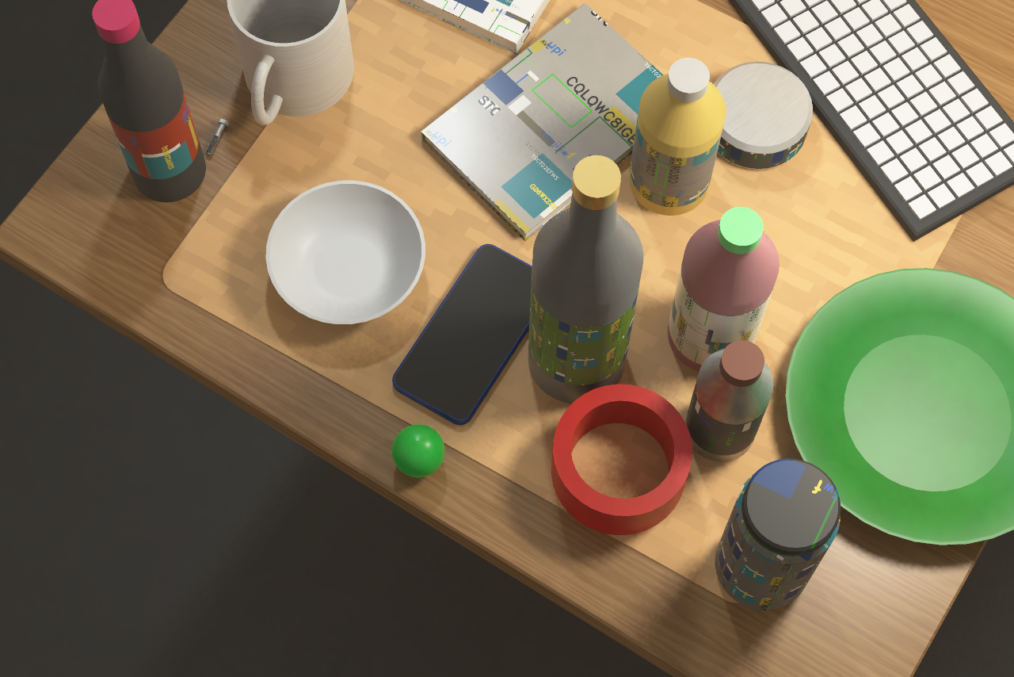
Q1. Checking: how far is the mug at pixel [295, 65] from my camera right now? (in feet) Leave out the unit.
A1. 4.6

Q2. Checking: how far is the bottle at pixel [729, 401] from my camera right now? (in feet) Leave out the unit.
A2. 4.2

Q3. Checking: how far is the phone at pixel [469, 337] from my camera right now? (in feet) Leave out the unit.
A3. 4.6

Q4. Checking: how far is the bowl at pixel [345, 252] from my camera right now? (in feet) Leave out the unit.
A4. 4.7

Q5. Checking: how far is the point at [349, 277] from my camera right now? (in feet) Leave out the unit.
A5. 4.7

